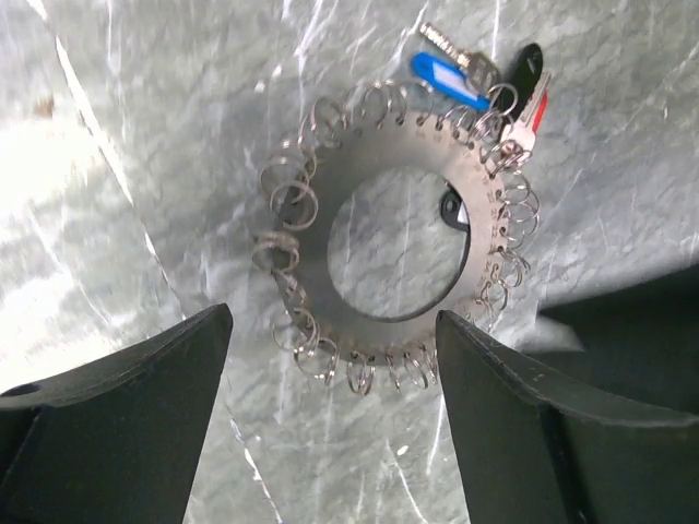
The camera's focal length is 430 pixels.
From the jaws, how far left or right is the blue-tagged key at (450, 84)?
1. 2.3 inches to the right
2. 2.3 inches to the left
1
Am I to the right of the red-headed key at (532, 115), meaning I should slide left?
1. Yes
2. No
2
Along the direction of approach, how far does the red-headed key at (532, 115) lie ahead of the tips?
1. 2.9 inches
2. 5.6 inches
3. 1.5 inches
2
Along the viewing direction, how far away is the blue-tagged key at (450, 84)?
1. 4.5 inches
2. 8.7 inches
2
